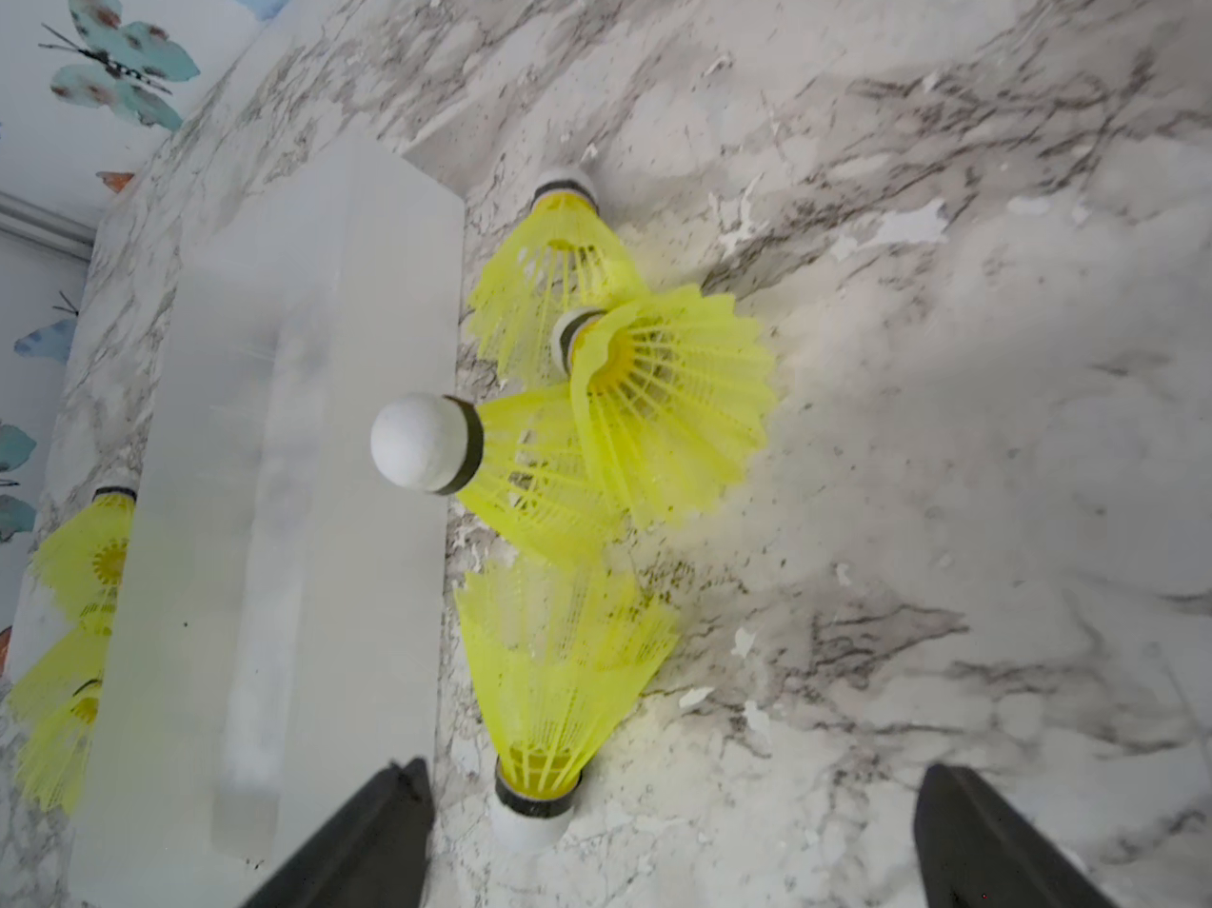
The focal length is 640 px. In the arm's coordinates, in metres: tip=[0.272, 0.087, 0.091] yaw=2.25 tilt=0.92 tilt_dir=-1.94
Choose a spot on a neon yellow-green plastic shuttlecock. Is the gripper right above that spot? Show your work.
Neon yellow-green plastic shuttlecock: at (665, 362)
Spot straight below the gripper: (841, 750)
Offset right in the picture ≈ -0.046 m
Offset up in the picture ≈ 0.107 m
Picture right, in the arm's axes = (cos(yaw), sin(yaw)) = (cos(2.25), sin(2.25)) = (-0.628, 0.778)
Picture up, in the arm's axes = (-sin(yaw), cos(yaw)) = (-0.778, -0.628)
Move = offset right · picture right + offset up · picture up = -0.046 · (-0.628, 0.778) + 0.107 · (-0.778, -0.628) = (-0.054, -0.103) m
New position = tip + move = (0.272, 0.087) + (-0.054, -0.103) = (0.218, -0.016) m
Length of the move = √((-0.054)² + (-0.103)²) = 0.116 m
Lined up (within 0.02 m)? 0.116 ≥ 0.02, so no
